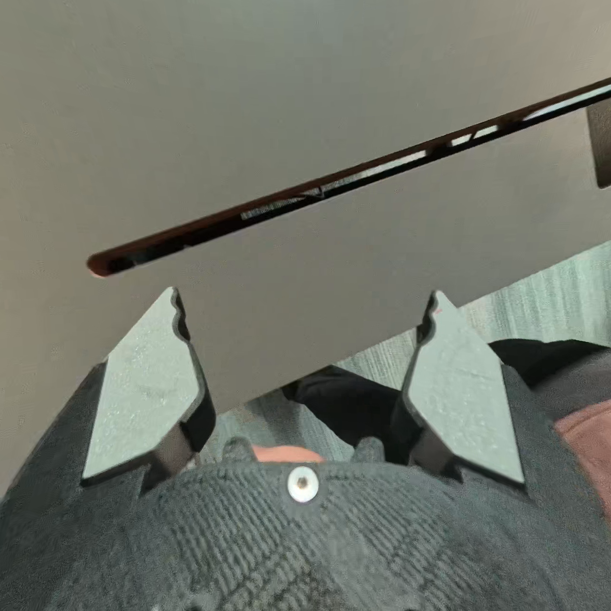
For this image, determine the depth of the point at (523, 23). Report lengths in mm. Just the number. 262
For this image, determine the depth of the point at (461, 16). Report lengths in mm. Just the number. 250
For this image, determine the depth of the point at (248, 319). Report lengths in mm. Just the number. 247
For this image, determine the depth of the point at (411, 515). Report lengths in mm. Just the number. 46
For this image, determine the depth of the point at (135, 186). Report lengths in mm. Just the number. 216
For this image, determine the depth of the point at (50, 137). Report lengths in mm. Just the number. 201
